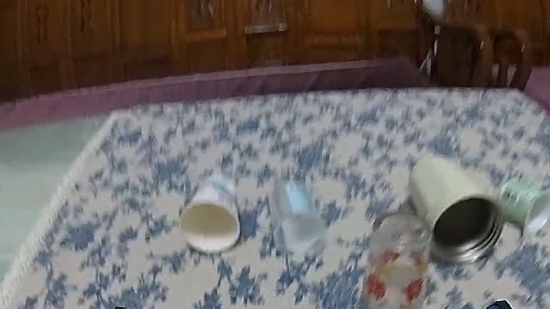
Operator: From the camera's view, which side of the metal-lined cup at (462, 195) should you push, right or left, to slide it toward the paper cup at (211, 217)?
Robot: right
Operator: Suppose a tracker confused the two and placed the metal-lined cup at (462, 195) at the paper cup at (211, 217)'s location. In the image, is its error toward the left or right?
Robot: left
